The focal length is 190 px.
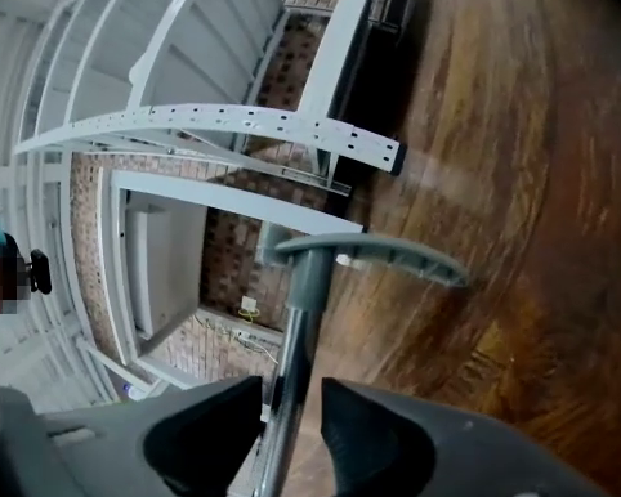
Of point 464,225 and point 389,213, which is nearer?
point 464,225

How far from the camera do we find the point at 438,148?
20.1 cm

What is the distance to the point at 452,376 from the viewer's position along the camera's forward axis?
0.09 metres

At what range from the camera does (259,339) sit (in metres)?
1.12

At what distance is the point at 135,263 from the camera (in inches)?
19.94

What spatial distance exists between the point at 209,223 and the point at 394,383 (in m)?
1.09

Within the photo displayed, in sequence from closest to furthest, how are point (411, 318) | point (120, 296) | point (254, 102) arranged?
point (411, 318) → point (120, 296) → point (254, 102)

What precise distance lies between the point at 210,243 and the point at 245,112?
2.859 ft

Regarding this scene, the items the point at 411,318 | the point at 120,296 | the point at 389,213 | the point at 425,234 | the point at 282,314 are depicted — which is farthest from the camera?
the point at 282,314

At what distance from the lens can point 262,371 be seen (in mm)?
1185

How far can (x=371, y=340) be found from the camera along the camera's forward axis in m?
0.22

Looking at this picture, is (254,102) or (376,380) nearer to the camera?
(376,380)

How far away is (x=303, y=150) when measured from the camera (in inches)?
35.43

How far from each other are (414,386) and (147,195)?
0.79 meters

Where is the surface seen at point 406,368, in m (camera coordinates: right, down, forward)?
(0.084, 0.098, 0.137)

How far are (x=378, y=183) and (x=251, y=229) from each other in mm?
712

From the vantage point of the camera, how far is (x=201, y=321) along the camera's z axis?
112.7cm

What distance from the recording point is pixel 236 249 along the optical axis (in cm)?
101.2

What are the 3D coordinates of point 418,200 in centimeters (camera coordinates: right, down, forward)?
(13.0, -6.1, 22.4)

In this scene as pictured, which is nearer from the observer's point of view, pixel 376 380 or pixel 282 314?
pixel 376 380

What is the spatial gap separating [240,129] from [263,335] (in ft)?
3.38

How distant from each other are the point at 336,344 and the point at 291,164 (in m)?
0.83

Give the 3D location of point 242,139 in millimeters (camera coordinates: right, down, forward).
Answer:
(-319, -547, 883)
